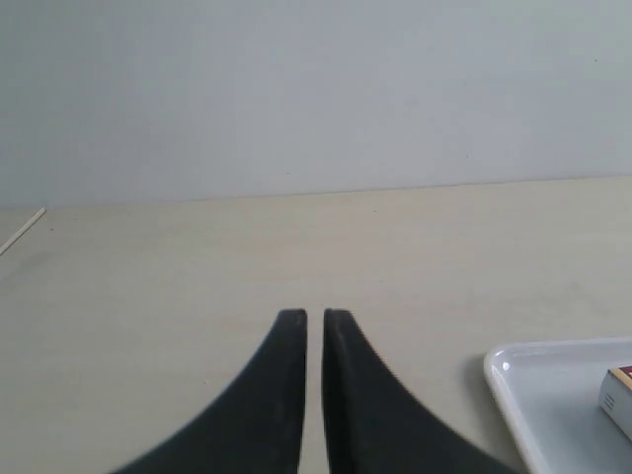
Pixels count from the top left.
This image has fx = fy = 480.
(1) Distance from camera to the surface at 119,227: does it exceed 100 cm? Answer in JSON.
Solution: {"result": false}
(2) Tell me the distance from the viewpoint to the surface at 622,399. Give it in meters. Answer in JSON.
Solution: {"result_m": 0.32}
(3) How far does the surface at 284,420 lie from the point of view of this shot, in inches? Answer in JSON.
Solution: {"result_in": 3}
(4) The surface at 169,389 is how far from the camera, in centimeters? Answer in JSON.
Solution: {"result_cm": 38}
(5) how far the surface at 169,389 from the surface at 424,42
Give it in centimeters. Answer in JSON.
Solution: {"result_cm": 50}
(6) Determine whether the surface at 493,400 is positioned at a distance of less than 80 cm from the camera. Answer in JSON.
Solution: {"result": true}
